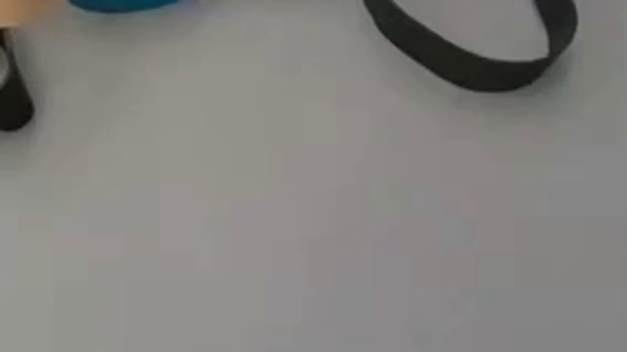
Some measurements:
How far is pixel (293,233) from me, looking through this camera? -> Roughly 20.7 cm.
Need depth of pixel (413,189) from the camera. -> That's 21.9 cm.
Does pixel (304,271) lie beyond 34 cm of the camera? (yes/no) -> No
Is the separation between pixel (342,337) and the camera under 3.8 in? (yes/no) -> No
